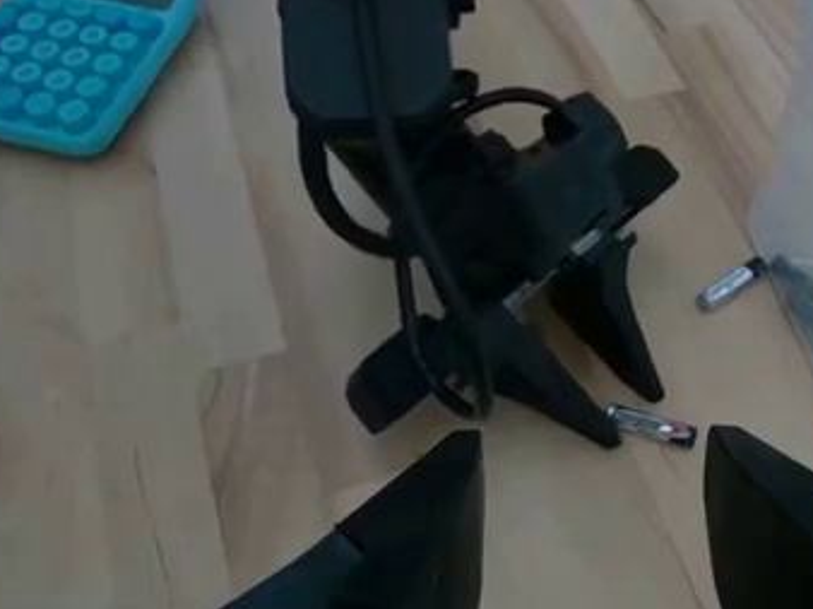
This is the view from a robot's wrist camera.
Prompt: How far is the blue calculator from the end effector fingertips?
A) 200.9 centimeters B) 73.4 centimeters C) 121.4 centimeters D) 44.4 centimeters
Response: D)

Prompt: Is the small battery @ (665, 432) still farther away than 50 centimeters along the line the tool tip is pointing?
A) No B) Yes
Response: A)

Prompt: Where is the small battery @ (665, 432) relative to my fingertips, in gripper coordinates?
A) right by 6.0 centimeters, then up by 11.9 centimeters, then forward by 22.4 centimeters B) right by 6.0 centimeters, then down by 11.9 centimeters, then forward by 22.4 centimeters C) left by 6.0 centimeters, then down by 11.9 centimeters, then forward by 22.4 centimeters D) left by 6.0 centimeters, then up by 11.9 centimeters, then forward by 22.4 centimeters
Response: B)

